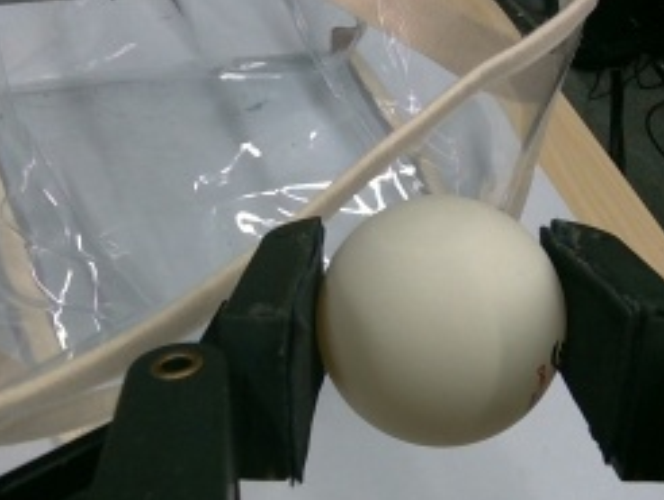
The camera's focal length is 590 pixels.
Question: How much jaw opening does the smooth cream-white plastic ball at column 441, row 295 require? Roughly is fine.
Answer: ~36 mm

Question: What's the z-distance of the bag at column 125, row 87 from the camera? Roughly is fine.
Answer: ~356 mm

